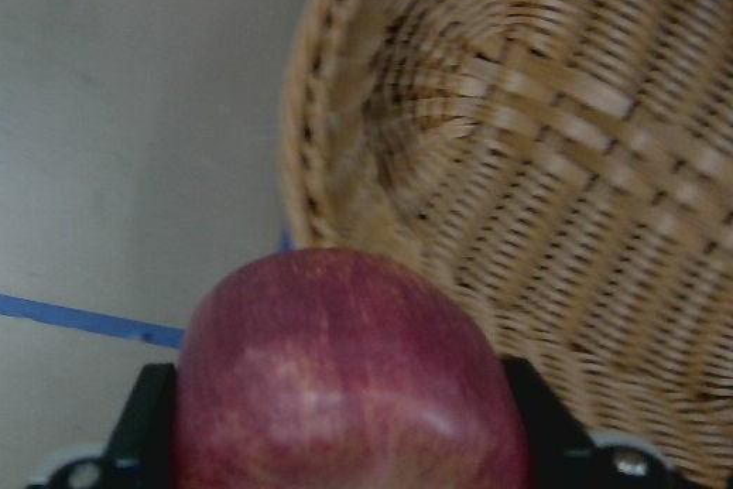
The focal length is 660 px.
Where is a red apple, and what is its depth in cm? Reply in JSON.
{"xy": [332, 372], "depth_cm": 12.6}
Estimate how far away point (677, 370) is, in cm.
30.2
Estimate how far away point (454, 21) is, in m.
0.286
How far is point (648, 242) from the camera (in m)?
0.296
